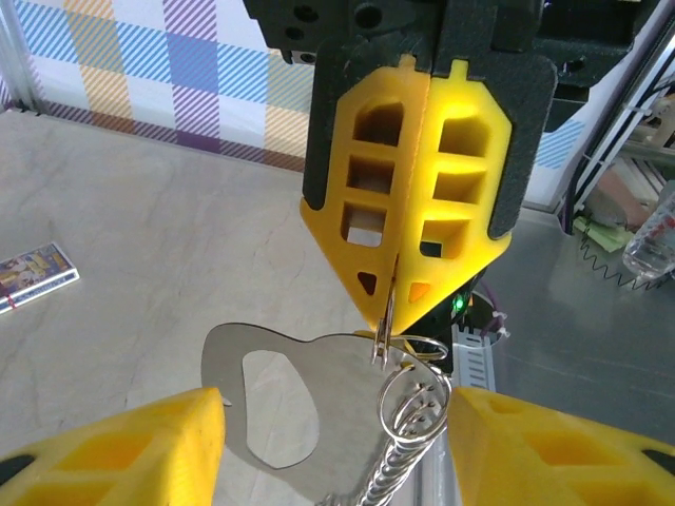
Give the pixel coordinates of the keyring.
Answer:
[413, 393]

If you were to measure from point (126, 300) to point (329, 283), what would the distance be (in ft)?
0.81

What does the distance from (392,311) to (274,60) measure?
0.68m

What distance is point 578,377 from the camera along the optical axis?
495mm

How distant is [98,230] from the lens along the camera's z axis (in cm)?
55.7

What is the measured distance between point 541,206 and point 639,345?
299 mm

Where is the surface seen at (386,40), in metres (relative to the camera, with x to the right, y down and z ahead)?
(0.012, -0.047, 0.090)

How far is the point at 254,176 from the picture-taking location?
70.1 centimetres

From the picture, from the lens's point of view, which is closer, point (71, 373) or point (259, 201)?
point (71, 373)

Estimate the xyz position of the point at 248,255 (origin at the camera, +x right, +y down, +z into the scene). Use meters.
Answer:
(-0.113, 0.002, 0.566)

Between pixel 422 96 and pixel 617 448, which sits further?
pixel 422 96

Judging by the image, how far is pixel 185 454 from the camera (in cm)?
6.8

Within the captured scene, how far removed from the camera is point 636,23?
10.5 cm

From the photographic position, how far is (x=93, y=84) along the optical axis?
772 mm

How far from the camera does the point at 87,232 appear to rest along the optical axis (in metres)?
0.55

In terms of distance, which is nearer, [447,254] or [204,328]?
[447,254]

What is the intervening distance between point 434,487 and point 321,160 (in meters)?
0.38

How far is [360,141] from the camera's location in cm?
9.3
